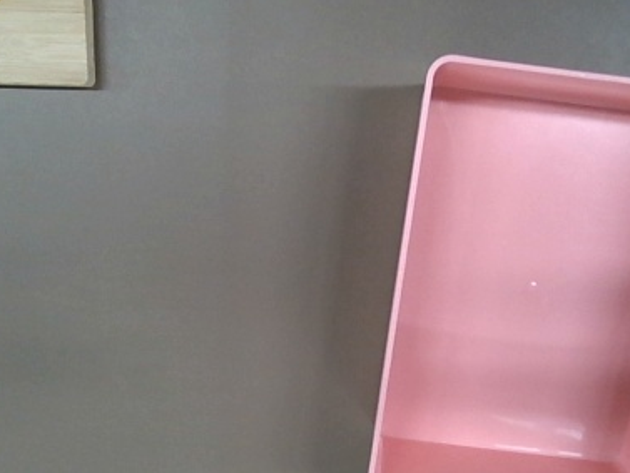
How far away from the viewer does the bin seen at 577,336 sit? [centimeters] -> It's about 54.1 cm away.
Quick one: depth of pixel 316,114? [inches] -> I'd say 20.5 in.
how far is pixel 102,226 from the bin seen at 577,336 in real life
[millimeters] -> That's roughly 411 mm.
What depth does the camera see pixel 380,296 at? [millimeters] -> Roughly 542 mm from the viewpoint.
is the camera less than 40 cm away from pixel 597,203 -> No
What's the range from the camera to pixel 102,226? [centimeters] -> The camera is 54.2 cm from pixel 102,226.
